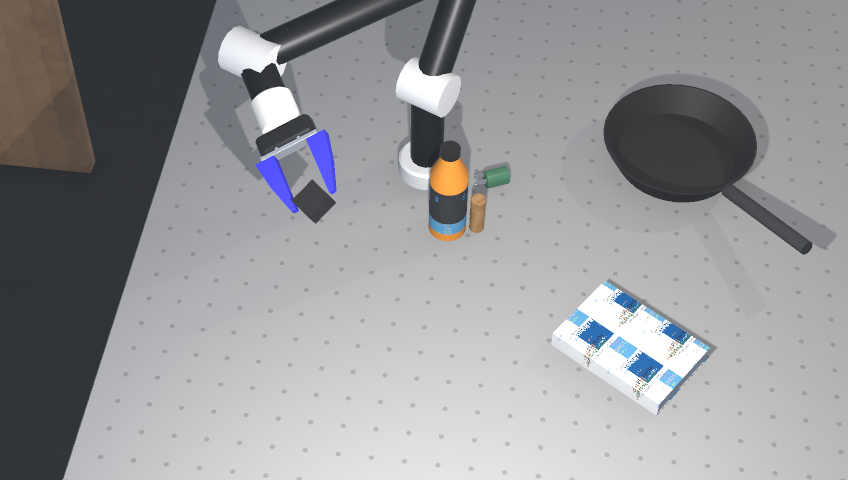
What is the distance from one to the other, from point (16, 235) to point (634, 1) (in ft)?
5.218

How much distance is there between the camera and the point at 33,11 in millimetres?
3081

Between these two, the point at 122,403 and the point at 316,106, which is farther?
the point at 316,106

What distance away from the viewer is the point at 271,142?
1979 mm

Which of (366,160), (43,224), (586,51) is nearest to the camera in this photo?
(366,160)

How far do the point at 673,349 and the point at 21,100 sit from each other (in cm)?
185.6

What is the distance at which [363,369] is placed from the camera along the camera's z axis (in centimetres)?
203.2

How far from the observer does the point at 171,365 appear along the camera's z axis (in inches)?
79.99

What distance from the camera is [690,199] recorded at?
2221 millimetres

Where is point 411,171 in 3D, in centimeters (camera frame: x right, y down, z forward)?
(-1.9, -10.5, 222.8)

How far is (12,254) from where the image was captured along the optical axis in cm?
330.7

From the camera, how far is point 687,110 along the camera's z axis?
2353 millimetres

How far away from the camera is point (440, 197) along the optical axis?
6.929 ft

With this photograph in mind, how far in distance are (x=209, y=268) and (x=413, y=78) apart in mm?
412

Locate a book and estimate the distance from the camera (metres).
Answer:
(630,347), 2.027 metres

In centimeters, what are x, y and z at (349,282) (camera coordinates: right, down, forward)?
(-11.0, 6.3, 213.1)

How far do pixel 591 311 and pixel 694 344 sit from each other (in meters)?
0.152

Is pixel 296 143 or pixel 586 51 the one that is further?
pixel 586 51

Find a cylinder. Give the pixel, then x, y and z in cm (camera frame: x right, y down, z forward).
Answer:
[477,213], at (8.0, -4.0, 215.8)
